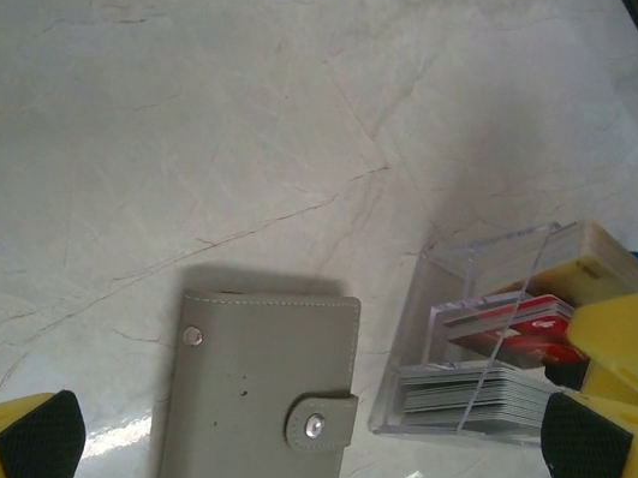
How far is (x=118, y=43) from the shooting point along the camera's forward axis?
5.89 inches

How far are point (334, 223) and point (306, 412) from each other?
0.264ft

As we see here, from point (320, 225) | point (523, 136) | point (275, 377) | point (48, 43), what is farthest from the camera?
point (523, 136)

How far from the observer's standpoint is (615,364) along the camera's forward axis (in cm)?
17.8

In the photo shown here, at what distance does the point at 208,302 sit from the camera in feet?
0.532

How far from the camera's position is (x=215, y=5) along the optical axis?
0.169 meters

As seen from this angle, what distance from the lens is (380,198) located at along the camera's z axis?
8.99 inches

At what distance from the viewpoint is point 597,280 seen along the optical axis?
20.5 cm

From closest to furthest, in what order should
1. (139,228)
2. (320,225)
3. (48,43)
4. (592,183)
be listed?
(48,43) → (139,228) → (320,225) → (592,183)

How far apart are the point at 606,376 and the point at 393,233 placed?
0.369 feet

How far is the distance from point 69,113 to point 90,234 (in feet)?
0.125

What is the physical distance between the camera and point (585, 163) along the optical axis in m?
0.362

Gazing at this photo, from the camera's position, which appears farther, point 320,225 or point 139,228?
point 320,225

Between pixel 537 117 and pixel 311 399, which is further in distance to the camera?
pixel 537 117

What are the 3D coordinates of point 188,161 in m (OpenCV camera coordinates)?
(-0.047, -0.028, 0.167)

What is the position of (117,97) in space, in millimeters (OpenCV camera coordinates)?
(-65, -46, 151)

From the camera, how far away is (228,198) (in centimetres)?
17.9

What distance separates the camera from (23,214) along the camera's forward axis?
13.7 centimetres

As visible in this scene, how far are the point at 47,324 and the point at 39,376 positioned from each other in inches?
0.64

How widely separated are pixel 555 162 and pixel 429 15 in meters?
0.155

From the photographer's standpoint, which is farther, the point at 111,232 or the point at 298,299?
the point at 298,299

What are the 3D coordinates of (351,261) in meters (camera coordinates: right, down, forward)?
(0.015, 0.010, 0.220)

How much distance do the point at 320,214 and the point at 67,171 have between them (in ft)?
0.331
